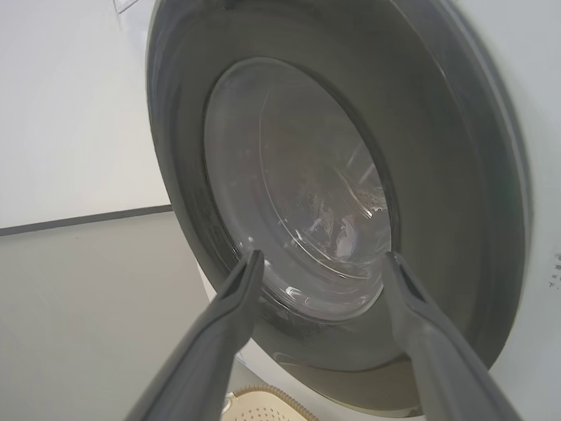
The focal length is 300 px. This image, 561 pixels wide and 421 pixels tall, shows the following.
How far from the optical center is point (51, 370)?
79.7cm

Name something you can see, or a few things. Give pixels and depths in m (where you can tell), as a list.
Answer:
- door [442, 206]: 0.174 m
- white wall [16, 115]

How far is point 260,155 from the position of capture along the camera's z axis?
0.39 metres

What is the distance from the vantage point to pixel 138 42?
17.25 inches

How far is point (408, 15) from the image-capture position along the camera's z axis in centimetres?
15.0

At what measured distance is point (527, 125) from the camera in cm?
15.1

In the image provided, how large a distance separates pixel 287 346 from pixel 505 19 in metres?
0.40

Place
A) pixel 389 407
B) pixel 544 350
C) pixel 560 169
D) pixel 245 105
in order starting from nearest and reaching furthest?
pixel 560 169 < pixel 544 350 < pixel 389 407 < pixel 245 105

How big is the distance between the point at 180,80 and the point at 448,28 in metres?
0.29

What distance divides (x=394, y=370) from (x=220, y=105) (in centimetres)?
33.2

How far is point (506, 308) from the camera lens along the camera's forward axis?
0.17 metres

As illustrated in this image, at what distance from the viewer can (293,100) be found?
0.30 m

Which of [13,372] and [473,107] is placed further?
[13,372]

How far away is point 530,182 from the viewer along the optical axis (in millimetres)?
158

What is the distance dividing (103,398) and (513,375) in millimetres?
839

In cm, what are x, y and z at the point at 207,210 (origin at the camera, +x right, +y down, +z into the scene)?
(-10.8, 0.2, 45.9)

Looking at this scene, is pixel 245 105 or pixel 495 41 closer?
pixel 495 41

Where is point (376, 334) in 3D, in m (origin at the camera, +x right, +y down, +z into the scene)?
(0.094, 0.122, 0.278)
